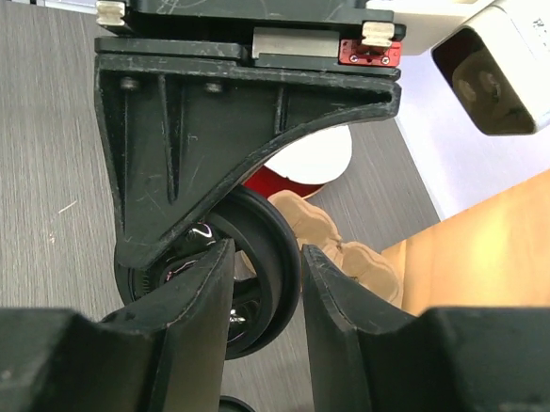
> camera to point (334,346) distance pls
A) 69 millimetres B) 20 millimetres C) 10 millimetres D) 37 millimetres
A
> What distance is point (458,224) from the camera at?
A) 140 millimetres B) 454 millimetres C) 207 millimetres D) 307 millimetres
B
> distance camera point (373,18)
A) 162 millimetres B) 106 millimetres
B
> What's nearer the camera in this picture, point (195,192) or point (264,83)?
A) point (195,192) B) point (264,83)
B
